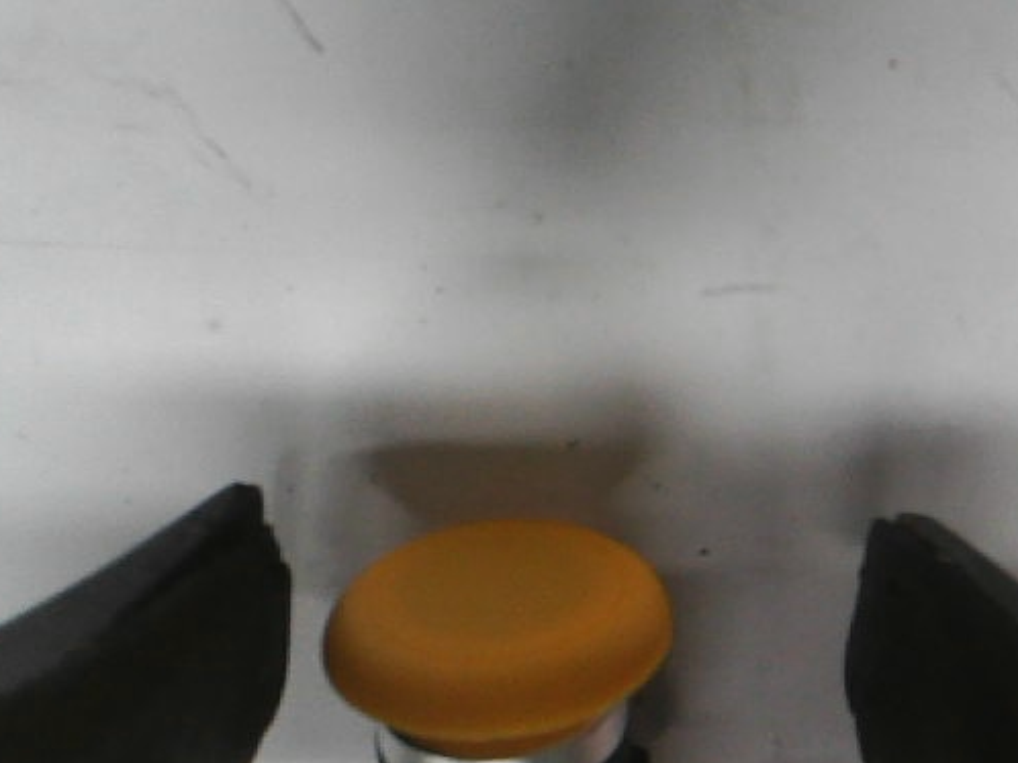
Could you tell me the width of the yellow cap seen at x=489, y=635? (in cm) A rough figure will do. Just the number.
4
